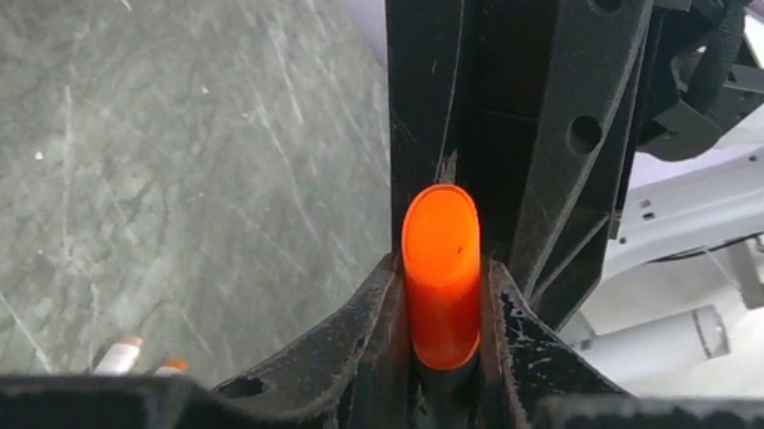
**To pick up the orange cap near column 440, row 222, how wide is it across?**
14 mm.

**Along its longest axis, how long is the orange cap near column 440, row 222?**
37 mm.

